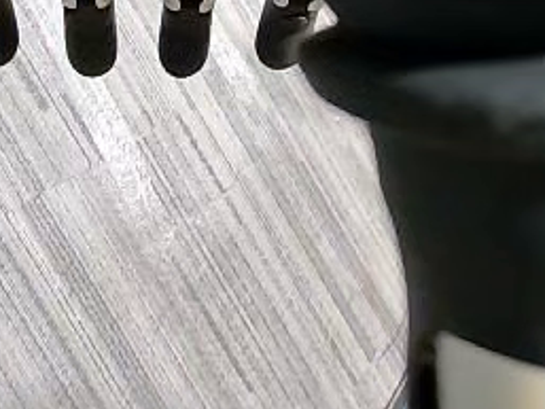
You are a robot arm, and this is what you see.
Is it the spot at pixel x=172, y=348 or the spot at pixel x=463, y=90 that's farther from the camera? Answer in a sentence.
The spot at pixel x=172, y=348 is deeper.

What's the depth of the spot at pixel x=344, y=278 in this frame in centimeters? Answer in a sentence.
The spot at pixel x=344, y=278 sits about 97.3 centimeters away.

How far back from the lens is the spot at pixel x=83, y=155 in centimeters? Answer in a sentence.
The depth is 70.8 centimeters.

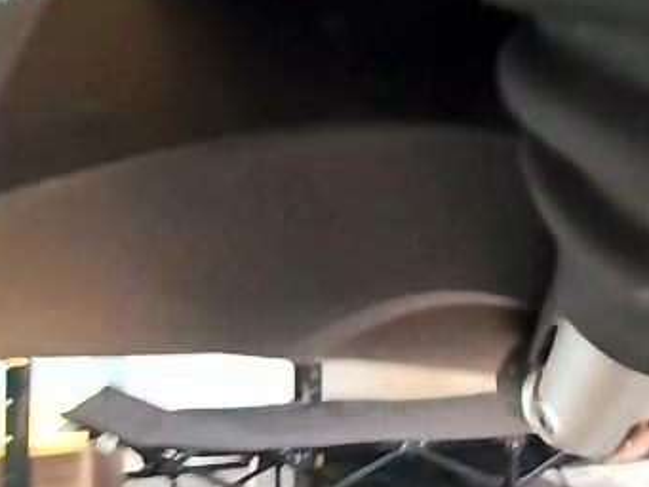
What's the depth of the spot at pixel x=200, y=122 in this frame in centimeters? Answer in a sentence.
The spot at pixel x=200, y=122 sits about 7.0 centimeters away.

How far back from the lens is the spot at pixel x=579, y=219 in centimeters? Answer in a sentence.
The depth is 6.1 centimeters.

